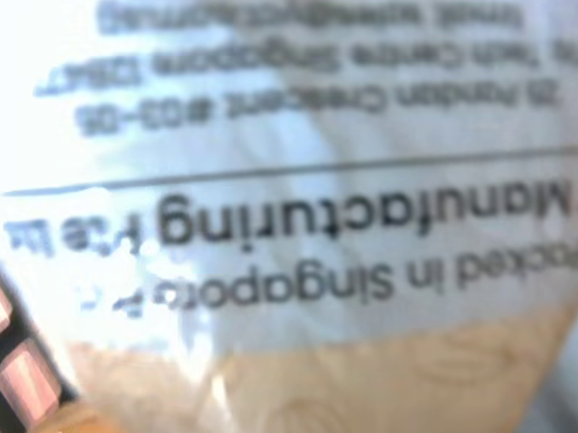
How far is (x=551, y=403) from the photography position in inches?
5.99

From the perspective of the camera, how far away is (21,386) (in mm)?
143

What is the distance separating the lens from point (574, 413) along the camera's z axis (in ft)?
0.501

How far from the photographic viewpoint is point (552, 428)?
15.7 centimetres

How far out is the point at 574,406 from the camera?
0.151 m
